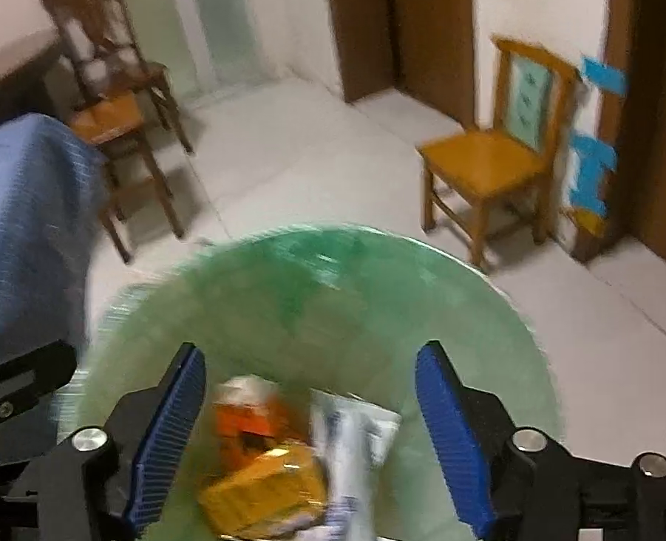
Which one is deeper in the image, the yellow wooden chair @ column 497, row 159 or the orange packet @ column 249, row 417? The yellow wooden chair sits farther back.
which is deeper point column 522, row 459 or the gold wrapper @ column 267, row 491 That would be the gold wrapper @ column 267, row 491.
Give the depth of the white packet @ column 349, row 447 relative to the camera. It's 28.7 cm away.
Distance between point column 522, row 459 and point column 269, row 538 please It comes to 23.9 cm.
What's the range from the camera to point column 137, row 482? It's about 6.9 cm away.
